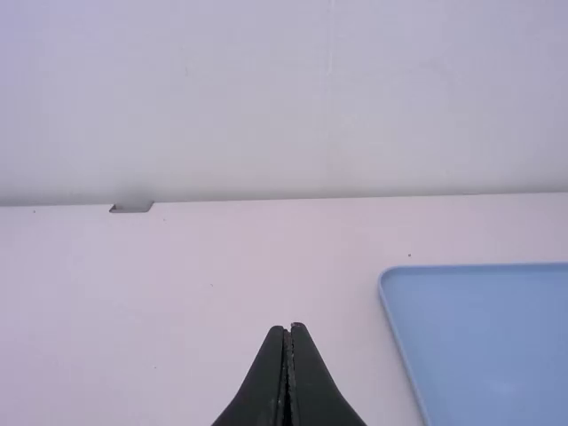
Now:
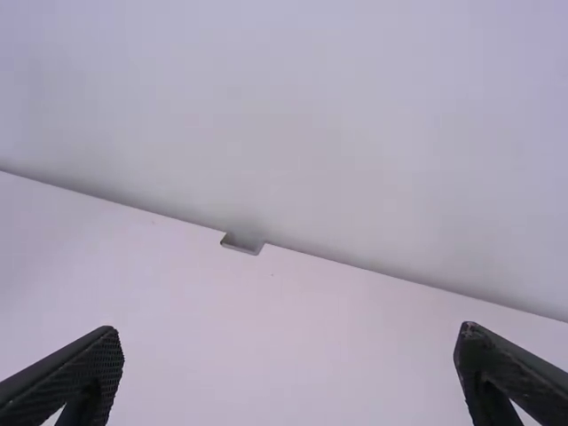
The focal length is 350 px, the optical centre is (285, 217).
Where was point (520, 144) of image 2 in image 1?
[325, 57]
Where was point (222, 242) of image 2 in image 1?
[111, 210]
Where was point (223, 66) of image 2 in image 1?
[73, 35]
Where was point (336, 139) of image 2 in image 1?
[191, 84]
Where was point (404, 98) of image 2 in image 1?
[233, 37]
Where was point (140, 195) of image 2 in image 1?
[15, 194]
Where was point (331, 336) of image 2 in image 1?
[225, 244]
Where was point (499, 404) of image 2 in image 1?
on the gripper
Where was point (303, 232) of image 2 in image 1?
[187, 184]
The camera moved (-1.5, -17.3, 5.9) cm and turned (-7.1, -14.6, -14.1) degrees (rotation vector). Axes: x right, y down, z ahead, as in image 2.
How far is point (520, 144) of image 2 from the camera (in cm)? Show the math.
Match in image 1: (325, 57)
Lens distortion: small
Corrected for the turn = (325, 57) rotated by (7.1, 14.6, 14.1) degrees = (477, 14)
Parallax in y = 14 - 144 = -130 px
Pixels from centre = 14 - 217 = -203 px
Depth = (focal length * move down - pixels from centre * move ahead) / parallax = (350 * (-17.3) - (-203) * 5.9) / (-130) = (-6055 - (-1197.7)) / (-130) = -4857.3 / (-130) = 37.4 cm
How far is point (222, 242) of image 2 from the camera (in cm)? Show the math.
Match in image 1: (111, 210)
Lens distortion: small
Corrected for the turn = (111, 210) rotated by (7.1, 14.6, 14.1) degrees = (220, 140)
Parallax in y = 140 - 242 = -102 px
Pixels from centre = 140 - 217 = -77 px
Depth = (focal length * move down - pixels from centre * move ahead) / parallax = (350 * (-17.3) - (-77) * 5.9) / (-102) = (-6055 - (-454.3)) / (-102) = -5600.7 / (-102) = 54.9 cm
